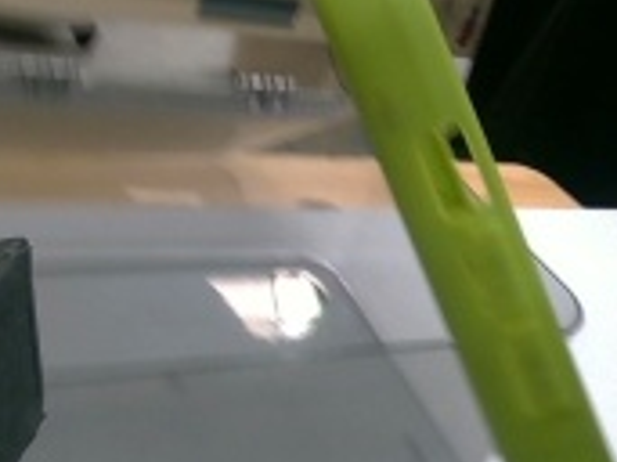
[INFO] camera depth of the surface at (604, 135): 1598 mm
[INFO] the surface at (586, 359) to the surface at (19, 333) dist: 395 mm
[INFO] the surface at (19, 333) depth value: 91 mm
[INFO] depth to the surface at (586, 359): 435 mm
